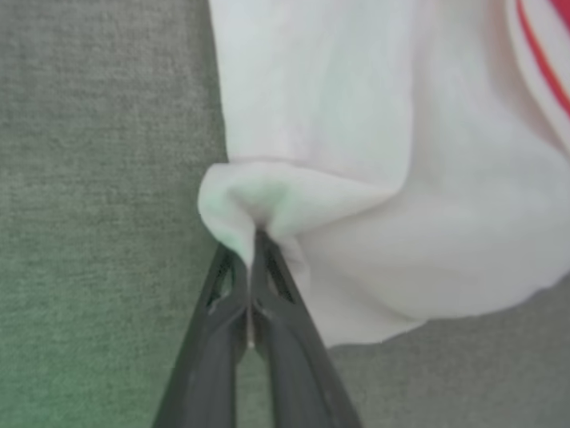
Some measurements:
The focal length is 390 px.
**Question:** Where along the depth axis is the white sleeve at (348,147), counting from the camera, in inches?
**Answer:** Its depth is about 4.1 in.

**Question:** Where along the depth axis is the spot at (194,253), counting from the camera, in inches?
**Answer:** Its depth is about 3.9 in.

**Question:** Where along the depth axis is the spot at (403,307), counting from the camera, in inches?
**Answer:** Its depth is about 4.9 in.

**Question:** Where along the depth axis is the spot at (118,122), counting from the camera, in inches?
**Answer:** Its depth is about 3.5 in.

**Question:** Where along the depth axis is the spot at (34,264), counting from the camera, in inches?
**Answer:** Its depth is about 3.4 in.

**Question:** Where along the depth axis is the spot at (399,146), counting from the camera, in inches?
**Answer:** Its depth is about 4.1 in.

